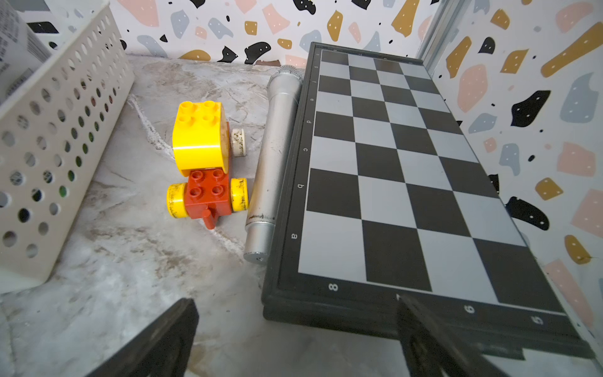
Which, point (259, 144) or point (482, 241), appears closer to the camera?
point (482, 241)

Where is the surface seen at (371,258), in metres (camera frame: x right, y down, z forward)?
(0.047, 0.042, 0.133)

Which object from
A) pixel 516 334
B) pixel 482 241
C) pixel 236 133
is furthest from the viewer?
pixel 236 133

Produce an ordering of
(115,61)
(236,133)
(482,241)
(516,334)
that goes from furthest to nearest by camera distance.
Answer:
1. (115,61)
2. (236,133)
3. (482,241)
4. (516,334)

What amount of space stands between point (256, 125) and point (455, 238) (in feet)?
0.747

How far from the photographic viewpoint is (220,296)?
149 mm

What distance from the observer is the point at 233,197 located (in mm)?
172

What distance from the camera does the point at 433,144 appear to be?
209 mm

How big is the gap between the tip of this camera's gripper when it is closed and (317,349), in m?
0.064

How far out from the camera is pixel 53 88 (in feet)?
0.508

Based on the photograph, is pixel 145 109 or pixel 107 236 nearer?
pixel 107 236

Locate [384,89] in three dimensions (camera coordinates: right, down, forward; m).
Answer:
(0.111, -0.116, 0.267)

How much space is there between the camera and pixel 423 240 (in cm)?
14.4

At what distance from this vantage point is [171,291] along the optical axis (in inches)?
5.84

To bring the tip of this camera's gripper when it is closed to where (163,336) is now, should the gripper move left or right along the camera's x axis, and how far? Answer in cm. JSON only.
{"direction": "left", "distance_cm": 4.8}

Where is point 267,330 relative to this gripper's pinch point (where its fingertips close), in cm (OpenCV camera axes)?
(-2.0, 3.8, 4.5)

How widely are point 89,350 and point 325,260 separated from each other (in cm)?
15.0

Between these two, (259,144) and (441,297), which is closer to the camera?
(441,297)

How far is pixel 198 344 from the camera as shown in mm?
132

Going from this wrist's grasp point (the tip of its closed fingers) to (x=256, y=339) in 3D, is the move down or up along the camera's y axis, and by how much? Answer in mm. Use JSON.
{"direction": "down", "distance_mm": 41}

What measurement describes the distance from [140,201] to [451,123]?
325 millimetres

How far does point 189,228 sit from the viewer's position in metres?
0.177

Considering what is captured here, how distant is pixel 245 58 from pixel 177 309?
1.368 ft

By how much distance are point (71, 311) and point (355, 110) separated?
0.278m

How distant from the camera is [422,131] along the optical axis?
22.0 cm

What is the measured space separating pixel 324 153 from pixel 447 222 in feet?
0.348

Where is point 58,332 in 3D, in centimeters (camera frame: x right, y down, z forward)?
(-14.6, 8.3, 12.9)
